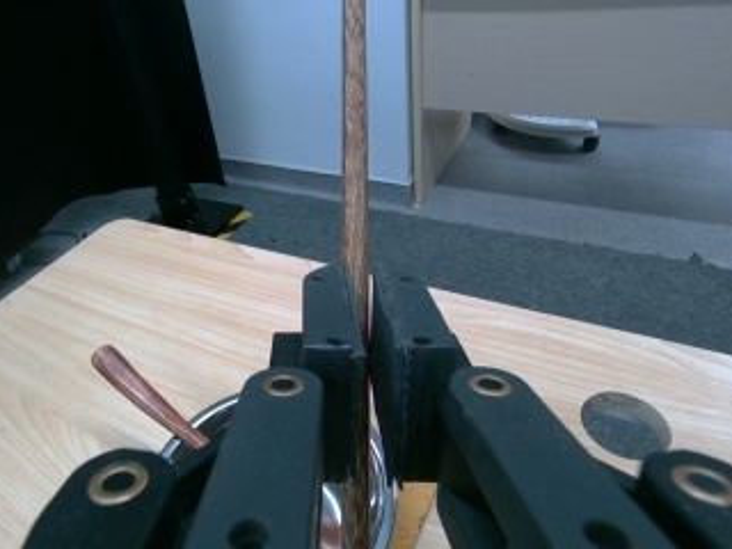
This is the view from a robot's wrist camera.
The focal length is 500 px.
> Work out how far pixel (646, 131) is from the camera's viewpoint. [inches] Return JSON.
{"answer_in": 74.1}
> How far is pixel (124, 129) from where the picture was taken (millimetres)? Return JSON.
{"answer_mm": 1510}
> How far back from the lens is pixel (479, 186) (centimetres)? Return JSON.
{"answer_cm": 169.3}
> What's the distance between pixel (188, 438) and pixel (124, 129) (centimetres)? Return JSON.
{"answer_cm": 151.1}
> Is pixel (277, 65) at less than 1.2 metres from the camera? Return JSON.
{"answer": false}
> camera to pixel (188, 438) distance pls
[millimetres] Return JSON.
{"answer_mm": 275}
